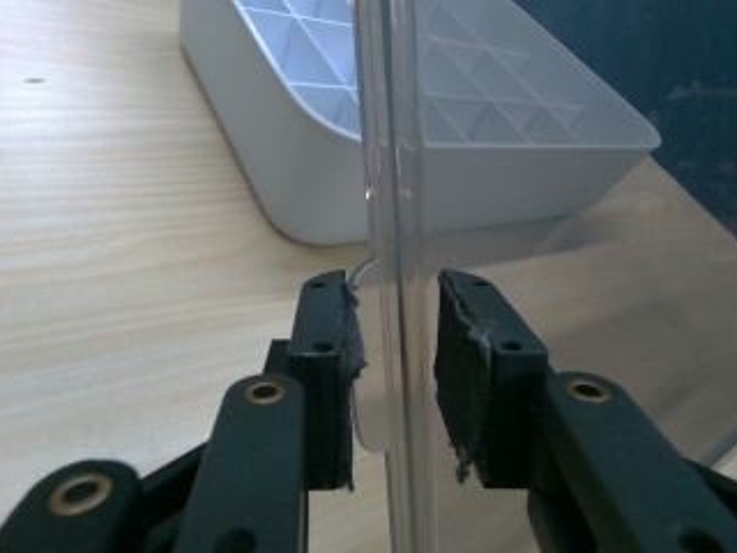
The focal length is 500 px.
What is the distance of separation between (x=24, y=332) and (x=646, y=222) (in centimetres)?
24.3

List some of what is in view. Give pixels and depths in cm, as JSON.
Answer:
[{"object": "box", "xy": [284, 150], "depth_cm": 23.5}]

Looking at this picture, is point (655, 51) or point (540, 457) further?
point (655, 51)

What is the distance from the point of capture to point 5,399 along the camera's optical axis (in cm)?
16.8

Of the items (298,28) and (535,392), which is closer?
(535,392)

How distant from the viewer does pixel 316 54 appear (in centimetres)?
31.9

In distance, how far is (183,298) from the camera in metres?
0.225

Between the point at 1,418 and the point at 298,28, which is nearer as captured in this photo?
the point at 1,418

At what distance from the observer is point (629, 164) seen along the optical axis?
0.186 meters

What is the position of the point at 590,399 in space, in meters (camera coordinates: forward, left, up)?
(0.069, -0.030, -0.017)

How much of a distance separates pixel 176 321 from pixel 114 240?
2.04 inches

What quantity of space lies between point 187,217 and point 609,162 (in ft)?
0.641

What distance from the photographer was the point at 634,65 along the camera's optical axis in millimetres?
176

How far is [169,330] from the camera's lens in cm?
21.1

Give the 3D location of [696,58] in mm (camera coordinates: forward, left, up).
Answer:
(191, -124, 83)

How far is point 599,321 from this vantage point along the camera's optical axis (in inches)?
7.59

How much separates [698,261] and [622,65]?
98 millimetres

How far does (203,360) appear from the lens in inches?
8.24
